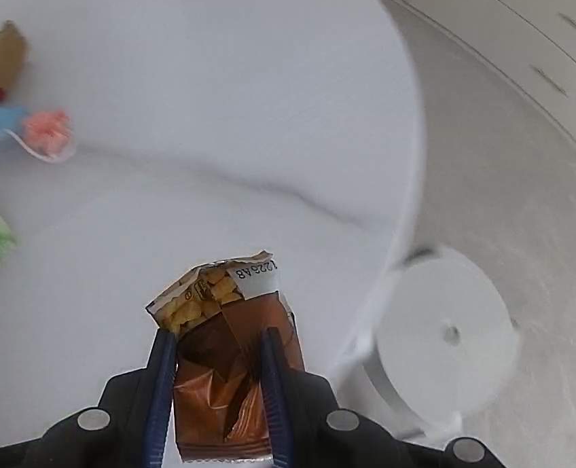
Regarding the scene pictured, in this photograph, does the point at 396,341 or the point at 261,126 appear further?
the point at 396,341

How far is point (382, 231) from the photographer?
0.331 meters

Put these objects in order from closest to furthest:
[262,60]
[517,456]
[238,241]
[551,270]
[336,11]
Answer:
[238,241], [262,60], [336,11], [517,456], [551,270]

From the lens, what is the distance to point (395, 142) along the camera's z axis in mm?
378

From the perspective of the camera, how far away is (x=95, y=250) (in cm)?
29.1

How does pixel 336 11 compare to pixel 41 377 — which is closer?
pixel 41 377

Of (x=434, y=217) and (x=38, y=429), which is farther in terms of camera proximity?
(x=434, y=217)

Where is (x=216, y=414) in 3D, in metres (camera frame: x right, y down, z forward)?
(-0.018, 0.049, 0.106)

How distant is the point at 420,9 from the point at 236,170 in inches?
76.46

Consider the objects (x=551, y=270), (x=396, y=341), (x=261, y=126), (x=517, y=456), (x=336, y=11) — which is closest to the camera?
(x=261, y=126)

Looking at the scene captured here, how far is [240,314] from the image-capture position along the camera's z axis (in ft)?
0.381

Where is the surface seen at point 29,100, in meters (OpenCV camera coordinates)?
(-0.258, -0.140, 0.353)

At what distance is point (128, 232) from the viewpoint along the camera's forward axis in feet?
0.988

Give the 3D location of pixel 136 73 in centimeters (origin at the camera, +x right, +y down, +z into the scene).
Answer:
(-14.9, -16.5, 38.3)

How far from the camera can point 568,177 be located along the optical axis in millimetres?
1477

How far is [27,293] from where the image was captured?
0.873 feet

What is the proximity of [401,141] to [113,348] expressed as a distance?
30.3 centimetres

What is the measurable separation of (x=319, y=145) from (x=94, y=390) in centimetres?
26.8

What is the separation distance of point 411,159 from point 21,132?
1.173 feet

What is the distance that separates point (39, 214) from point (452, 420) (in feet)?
2.060

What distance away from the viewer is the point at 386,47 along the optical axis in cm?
44.8

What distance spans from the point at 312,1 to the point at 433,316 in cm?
50.5

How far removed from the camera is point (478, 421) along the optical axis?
99.6 centimetres
